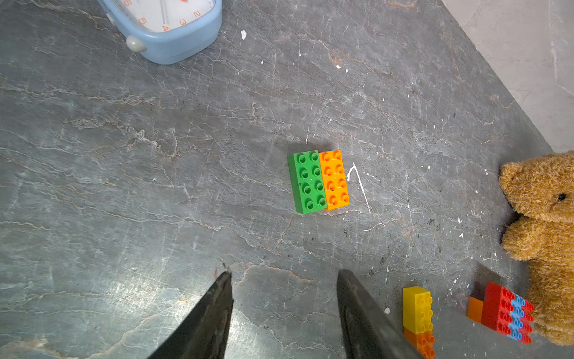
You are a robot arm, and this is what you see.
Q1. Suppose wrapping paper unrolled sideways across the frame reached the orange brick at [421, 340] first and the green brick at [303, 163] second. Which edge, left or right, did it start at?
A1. Right.

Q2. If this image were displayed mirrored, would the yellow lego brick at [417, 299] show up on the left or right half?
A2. Left.

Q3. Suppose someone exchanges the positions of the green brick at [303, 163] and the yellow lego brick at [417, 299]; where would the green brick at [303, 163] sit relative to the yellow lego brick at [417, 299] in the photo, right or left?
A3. Right.

